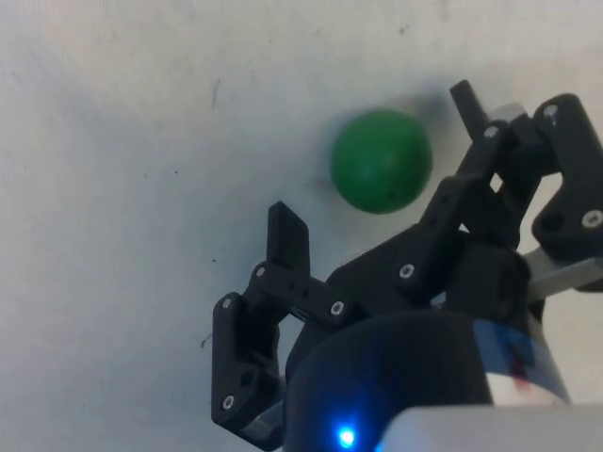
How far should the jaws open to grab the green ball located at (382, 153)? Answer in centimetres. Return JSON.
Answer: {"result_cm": 4.2}
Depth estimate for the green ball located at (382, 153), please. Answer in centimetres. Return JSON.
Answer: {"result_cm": 22.8}
